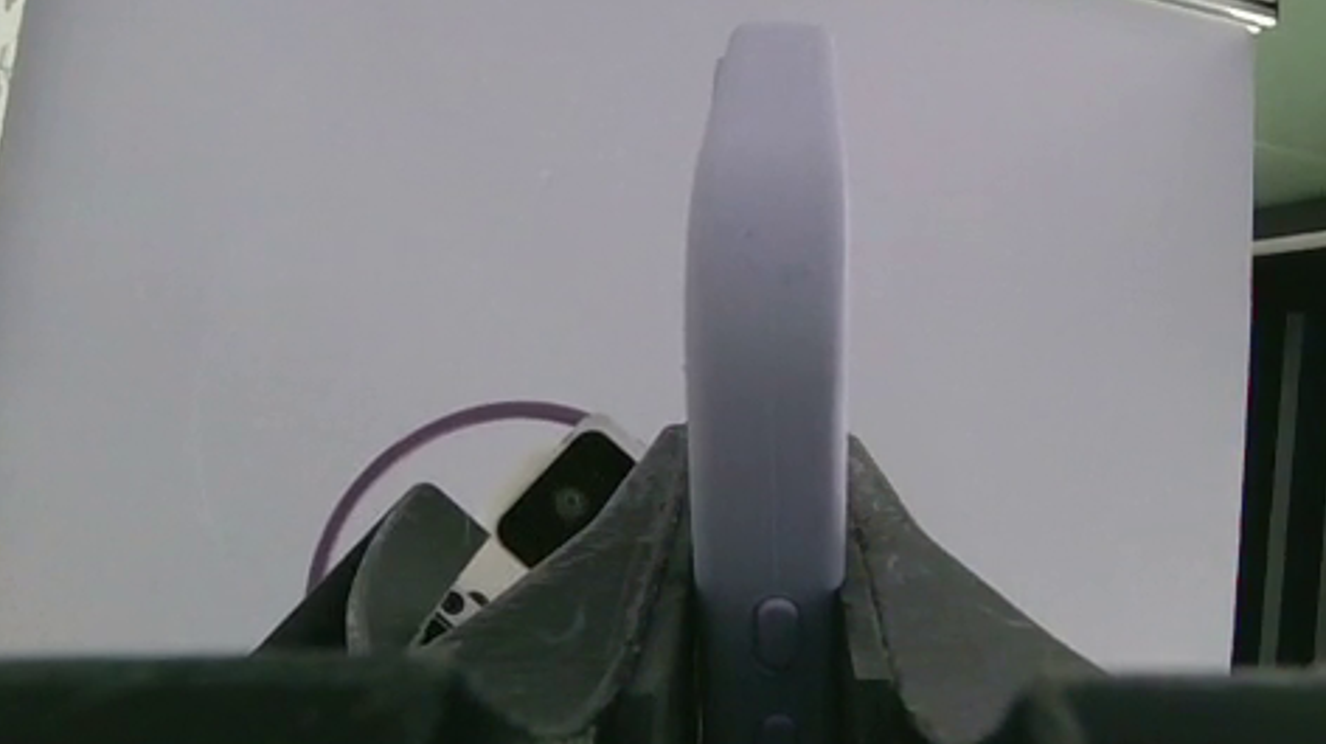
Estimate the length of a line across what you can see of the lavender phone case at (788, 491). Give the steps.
Actual size ≈ 1.2 cm
Edge pixels: (689, 491), (847, 491)
Size in pixels = 847 − 689 = 158 px
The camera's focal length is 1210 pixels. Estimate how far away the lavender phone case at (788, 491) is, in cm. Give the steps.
Depth = focal length × actual size ÷ size in pixels = 1210 × 1.2 ÷ 158 = 9.2 cm
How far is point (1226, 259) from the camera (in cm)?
103.3
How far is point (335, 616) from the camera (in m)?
0.26
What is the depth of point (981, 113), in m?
0.97
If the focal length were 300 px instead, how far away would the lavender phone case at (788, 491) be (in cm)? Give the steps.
Depth = focal length × actual size ÷ size in pixels = 300 × 1.2 ÷ 158 = 2.3 cm
